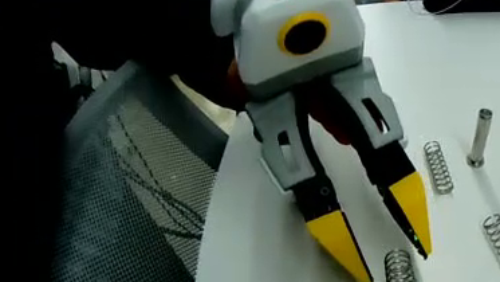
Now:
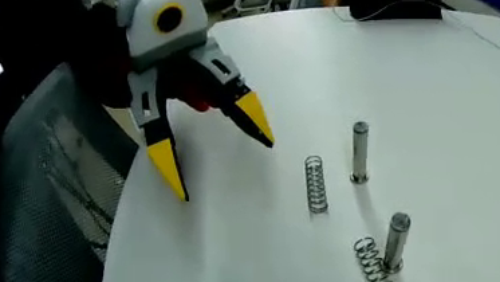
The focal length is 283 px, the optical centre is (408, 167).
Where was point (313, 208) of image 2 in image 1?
[438, 190]
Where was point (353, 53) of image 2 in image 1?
[439, 45]
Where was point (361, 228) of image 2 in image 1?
[485, 207]
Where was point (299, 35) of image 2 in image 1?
[380, 29]
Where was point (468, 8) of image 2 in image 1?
out of view
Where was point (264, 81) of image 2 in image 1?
hidden
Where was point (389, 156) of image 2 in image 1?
[497, 142]
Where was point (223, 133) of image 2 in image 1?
hidden
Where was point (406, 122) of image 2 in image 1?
out of view
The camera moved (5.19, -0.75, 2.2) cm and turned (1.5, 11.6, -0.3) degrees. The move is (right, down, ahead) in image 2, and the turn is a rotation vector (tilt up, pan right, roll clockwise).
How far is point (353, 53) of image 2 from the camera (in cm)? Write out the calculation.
Same point in image 1: (439, 45)
Lens distortion: too large to triangulate
Depth: about 42.5 cm
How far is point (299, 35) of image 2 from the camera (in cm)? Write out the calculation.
Same point in image 1: (380, 29)
Lens distortion: too large to triangulate
Depth: about 46.1 cm
